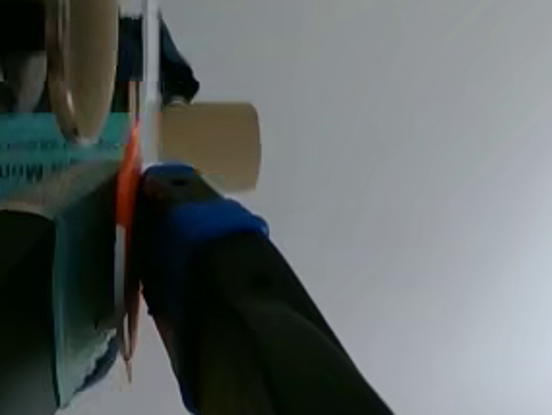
Q: Could you estimate how far the spot at pixel (285, 84) is from the camera? A rough figure will do.
A: Around 1.1 m.
Q: Is the camera more than 0.2 m away from the metal cap at (82, 12)?
A: No.
Q: Estimate depth: the spot at pixel (487, 297). A rough figure will do.
A: Around 1.5 m.
Q: What depth does the camera see the spot at pixel (305, 235) at? A rough figure will do.
A: Around 1.4 m.
Q: Which is farther from the spot the photo was taken from, the spot at pixel (405, 320) or the spot at pixel (341, 30)?
A: The spot at pixel (405, 320).
Q: Which is closest to the camera between the spot at pixel (332, 113) and the spot at pixel (293, 245)?
A: The spot at pixel (332, 113).
